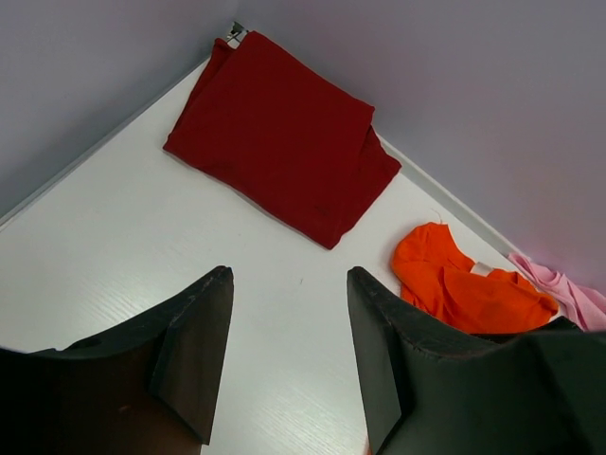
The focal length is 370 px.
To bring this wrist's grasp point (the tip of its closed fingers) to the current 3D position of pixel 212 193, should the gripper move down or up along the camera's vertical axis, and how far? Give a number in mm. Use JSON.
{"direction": "up", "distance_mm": 64}

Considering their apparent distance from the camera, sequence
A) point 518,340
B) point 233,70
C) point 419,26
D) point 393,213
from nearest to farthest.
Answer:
point 518,340 < point 419,26 < point 233,70 < point 393,213

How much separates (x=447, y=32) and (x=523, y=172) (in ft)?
0.712

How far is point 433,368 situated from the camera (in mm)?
53

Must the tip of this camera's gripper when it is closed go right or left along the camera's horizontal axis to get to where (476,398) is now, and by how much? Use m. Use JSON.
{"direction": "right", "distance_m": 0.028}

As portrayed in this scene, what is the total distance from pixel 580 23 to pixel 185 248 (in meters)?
0.454

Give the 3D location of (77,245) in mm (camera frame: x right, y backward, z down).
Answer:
(-237, -381, 13)

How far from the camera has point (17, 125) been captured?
1.066 feet

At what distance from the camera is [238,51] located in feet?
1.654

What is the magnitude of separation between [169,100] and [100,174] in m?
0.134

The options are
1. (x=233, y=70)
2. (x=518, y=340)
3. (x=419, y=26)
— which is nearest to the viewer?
(x=518, y=340)

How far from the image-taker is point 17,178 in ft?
1.225

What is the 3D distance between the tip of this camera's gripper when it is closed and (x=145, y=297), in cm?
29.3

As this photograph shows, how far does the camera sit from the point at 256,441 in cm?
37.9

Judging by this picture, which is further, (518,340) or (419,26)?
(419,26)

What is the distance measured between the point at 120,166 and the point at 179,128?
0.264ft

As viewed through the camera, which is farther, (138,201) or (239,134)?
(239,134)

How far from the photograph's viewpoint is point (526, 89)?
16.27 inches

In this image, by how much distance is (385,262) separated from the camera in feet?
1.670

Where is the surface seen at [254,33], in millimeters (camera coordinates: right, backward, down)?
(-73, -521, -282)

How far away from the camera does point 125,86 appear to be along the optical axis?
424mm

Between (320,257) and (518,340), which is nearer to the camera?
(518,340)

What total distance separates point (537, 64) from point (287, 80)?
0.992 feet

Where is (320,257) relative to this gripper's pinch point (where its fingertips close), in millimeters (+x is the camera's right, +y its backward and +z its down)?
(25, -326, 15)

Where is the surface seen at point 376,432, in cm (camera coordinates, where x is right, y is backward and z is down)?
(1.8, -9.6, 5.2)

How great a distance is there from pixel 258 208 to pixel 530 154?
35.6cm

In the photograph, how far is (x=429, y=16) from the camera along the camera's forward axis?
40.7cm
